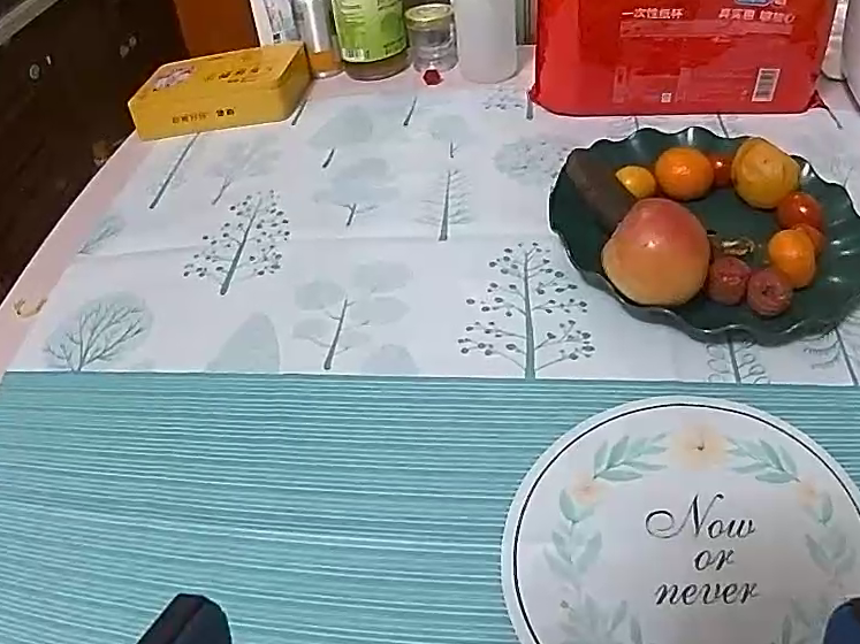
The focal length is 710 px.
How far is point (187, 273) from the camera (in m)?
0.503
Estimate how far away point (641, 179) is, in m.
0.508
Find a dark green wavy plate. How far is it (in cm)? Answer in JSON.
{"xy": [841, 291], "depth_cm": 44.7}
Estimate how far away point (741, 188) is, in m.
0.510
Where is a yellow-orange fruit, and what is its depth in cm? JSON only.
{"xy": [766, 173], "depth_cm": 49.2}
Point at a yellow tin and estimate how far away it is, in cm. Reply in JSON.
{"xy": [219, 90], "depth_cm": 62.1}
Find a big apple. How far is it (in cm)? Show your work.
Location: (656, 253)
Edges: (618, 226), (702, 288)
Size in the image = sqrt((702 - 618)**2 + (288 - 226)**2) = 104 px
Real size ~ 6.3 cm
Distance = focal length * real size / size in the image = 710 * 6.3 / 104 = 43.0 cm
